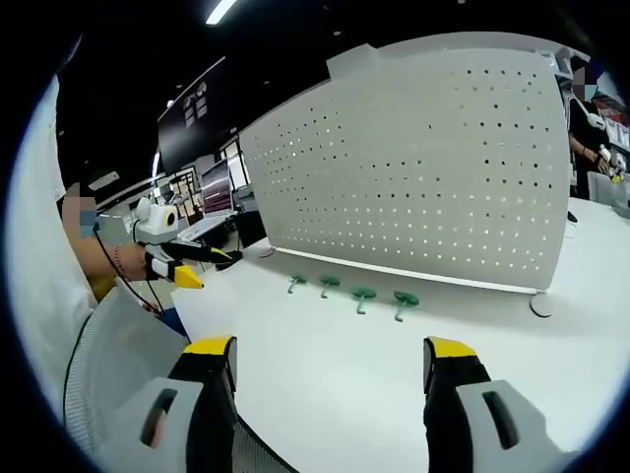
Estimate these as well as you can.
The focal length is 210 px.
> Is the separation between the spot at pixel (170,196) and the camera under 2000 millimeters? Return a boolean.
false
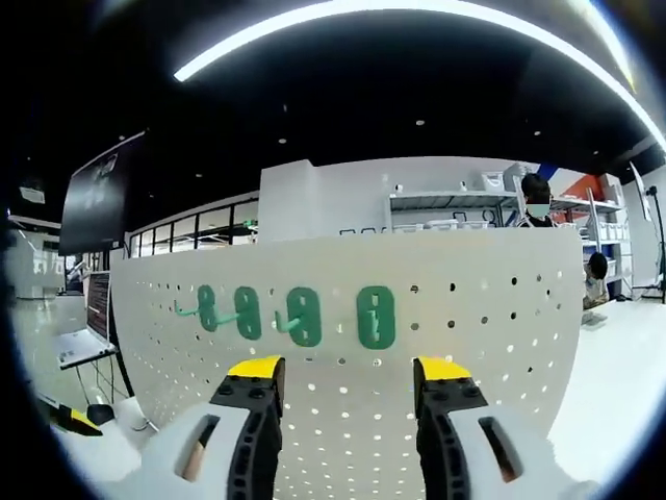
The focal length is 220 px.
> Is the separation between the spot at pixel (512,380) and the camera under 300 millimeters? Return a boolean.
true
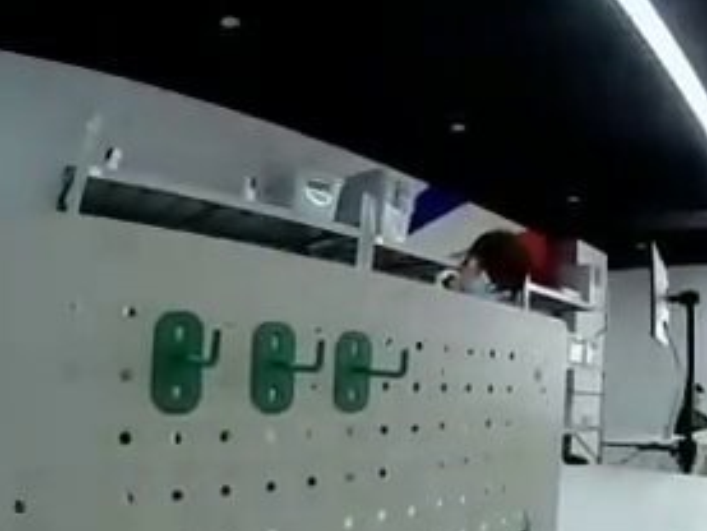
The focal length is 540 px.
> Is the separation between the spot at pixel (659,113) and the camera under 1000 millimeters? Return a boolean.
false
